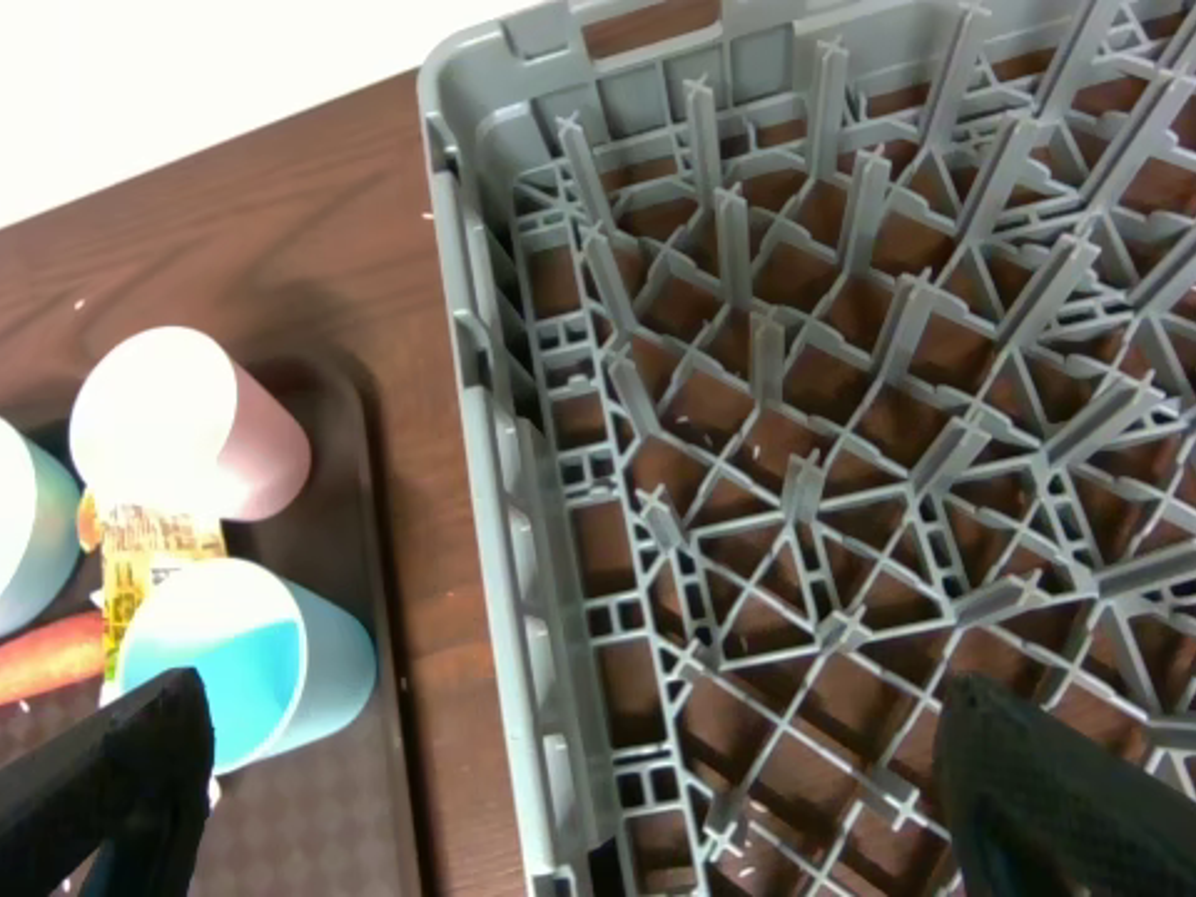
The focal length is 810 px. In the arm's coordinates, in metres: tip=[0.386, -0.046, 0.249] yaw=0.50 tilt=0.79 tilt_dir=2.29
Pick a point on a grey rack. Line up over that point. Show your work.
Grey rack: at (818, 384)
Where the gripper would land: (719, 733)
Error right in the image ≈ 0.050 m
Error up in the image ≈ 0.145 m
Image right, in the arm's axes = (cos(yaw), sin(yaw)) = (cos(0.50), sin(0.50)) = (0.878, 0.479)
Image up, in the arm's axes = (-sin(yaw), cos(yaw)) = (-0.479, 0.878)
Move = error right × image right + error up × image up = 0.050 × (0.878, 0.479) + 0.145 × (-0.479, 0.878) = (-0.026, 0.151) m
Goal = tip + move = (0.386, -0.046) + (-0.026, 0.151) = (0.360, 0.105) m
Distance to move = √((-0.026)² + 0.151²) = 0.153 m
Lined up before the move (within 0.02 m)? 0.153 ≥ 0.02, so no
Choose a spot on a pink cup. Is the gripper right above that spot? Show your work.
Pink cup: at (158, 434)
Where the gripper would land: (719, 733)
Error right in the image ≈ -0.241 m
Error up in the image ≈ 0.125 m
Image right, in the arm's axes = (cos(yaw), sin(yaw)) = (cos(0.50), sin(0.50)) = (0.878, 0.479)
Image up, in the arm's axes = (-sin(yaw), cos(yaw)) = (-0.479, 0.878)
Move = error right × image right + error up × image up = -0.241 × (0.878, 0.479) + 0.125 × (-0.479, 0.878) = (-0.271, -0.006) m
Goal = tip + move = (0.386, -0.046) + (-0.271, -0.006) = (0.115, -0.052) m
Distance to move = √((-0.271)² + (-0.006)²) = 0.271 m
Lined up (within 0.02 m)? 0.271 ≥ 0.02, so no
